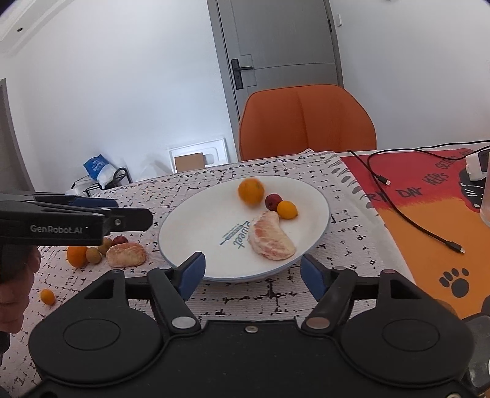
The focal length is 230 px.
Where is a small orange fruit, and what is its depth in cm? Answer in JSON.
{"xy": [250, 189], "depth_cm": 32.5}
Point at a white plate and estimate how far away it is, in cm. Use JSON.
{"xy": [210, 223], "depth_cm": 32.0}
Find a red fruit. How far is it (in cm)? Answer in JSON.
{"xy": [273, 199], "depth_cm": 31.2}
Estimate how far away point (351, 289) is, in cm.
7.4
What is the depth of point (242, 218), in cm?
32.3
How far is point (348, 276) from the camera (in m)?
0.09
